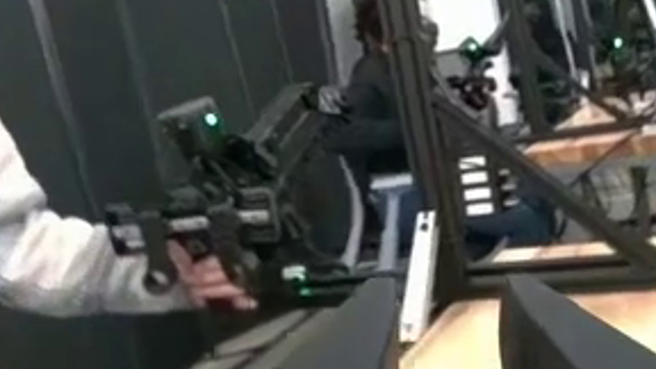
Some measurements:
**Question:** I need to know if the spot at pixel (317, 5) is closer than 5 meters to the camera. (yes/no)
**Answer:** yes

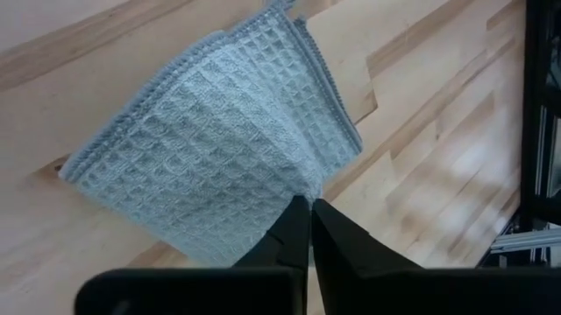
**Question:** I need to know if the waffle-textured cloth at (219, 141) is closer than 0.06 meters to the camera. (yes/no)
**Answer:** no

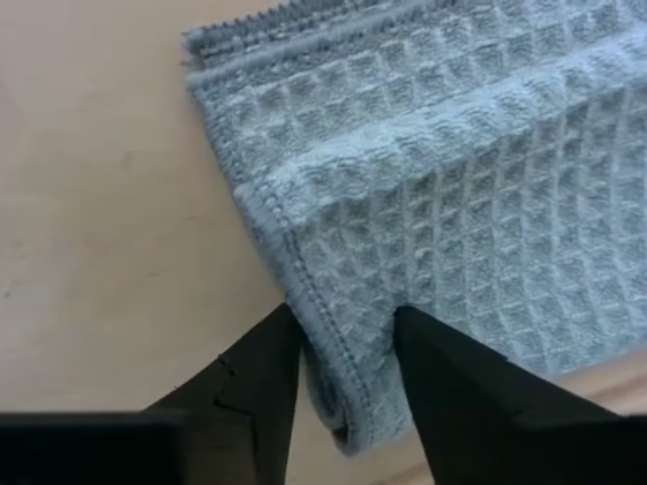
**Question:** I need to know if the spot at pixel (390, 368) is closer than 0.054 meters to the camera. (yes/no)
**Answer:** no

